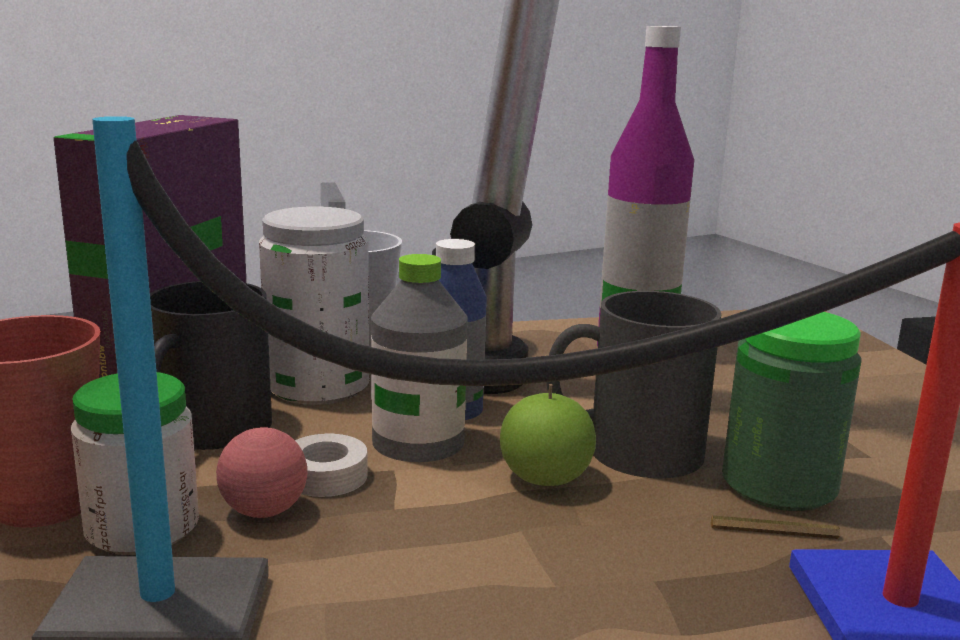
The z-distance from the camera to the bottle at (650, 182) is 83.9 centimeters.
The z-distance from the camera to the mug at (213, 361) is 67.3 centimeters.
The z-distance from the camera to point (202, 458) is 68.0 centimeters.
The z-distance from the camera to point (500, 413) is 77.0 centimeters.
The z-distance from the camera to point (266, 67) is 335.1 centimeters.
